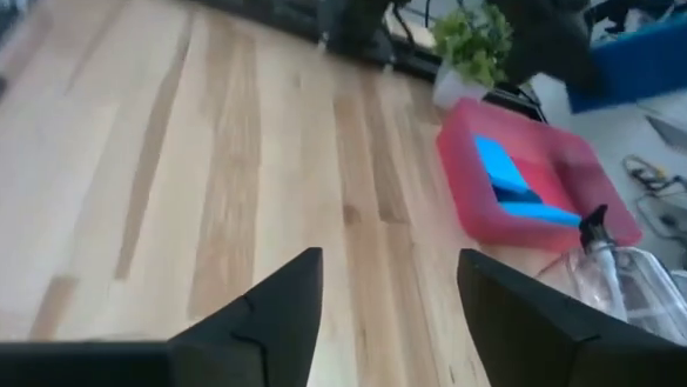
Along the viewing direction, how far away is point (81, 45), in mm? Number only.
443

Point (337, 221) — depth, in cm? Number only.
40.4

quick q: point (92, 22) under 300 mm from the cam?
no

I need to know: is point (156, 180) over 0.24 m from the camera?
yes

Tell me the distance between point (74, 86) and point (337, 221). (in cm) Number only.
30.7

